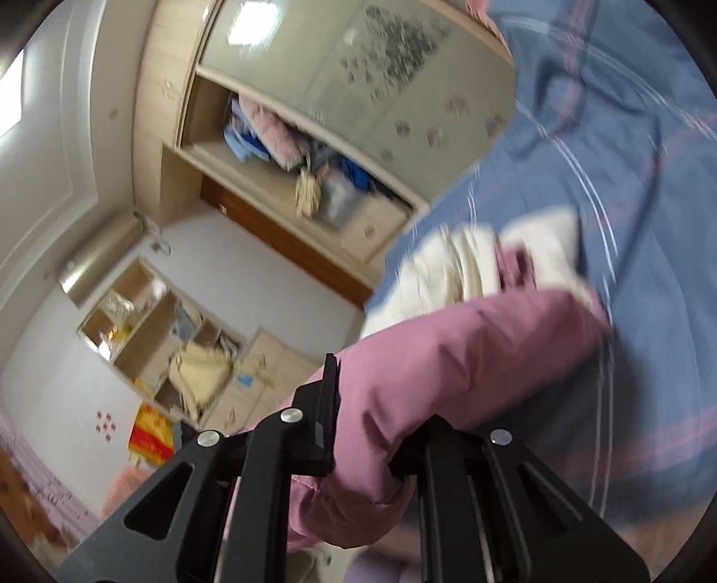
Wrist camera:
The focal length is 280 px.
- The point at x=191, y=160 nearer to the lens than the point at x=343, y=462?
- no
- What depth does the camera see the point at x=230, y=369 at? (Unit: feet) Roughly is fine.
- 5 feet
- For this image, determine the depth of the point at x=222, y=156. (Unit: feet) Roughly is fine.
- 5 feet
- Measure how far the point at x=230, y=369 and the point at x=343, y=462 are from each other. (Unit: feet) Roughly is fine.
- 5 feet
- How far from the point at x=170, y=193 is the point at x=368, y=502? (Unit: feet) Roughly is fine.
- 8 feet
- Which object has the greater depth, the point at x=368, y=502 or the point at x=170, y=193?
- the point at x=170, y=193
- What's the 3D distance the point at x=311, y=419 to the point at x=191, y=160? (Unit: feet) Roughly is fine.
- 6 feet
